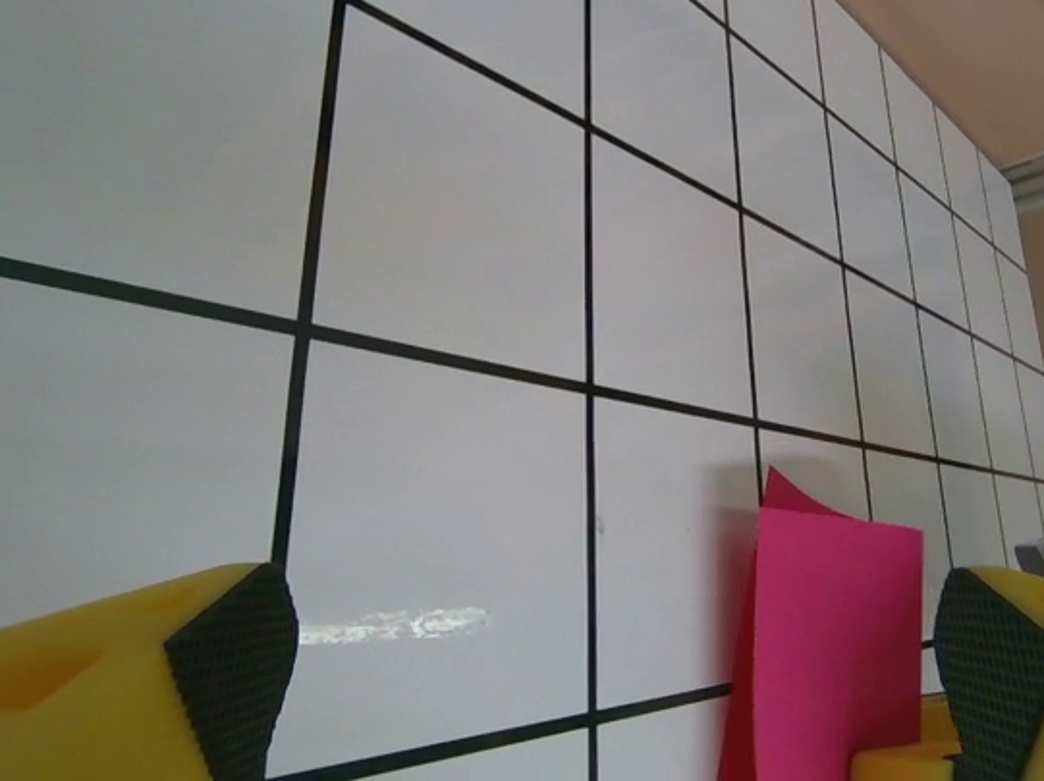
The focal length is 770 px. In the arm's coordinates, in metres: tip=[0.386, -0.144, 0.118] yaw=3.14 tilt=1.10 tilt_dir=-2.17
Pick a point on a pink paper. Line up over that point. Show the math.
Pink paper: at (828, 645)
Spot straight below the gripper: (240, 604)
Gap right in the picture ≈ 0.209 m
Gap up in the picture ≈ -0.013 m
Picture right, in the arm's axes = (cos(yaw), sin(yaw)) = (cos(3.14), sin(3.14)) = (-1.000, 0.002)
Picture up, in the arm's axes = (-sin(yaw), cos(yaw)) = (-0.002, -1.000)
Move = gap right × picture right + gap up × picture up = 0.209 × (-1.000, 0.002) + (-0.013) × (-0.002, -1.000) = (-0.209, 0.013) m
Target = tip + move = (0.386, -0.144) + (-0.209, 0.013) = (0.177, -0.131) m
Distance to move = √((-0.209)² + 0.013²) = 0.209 m
Lined up already (within 0.02 m)? 0.209 ≥ 0.02, so no
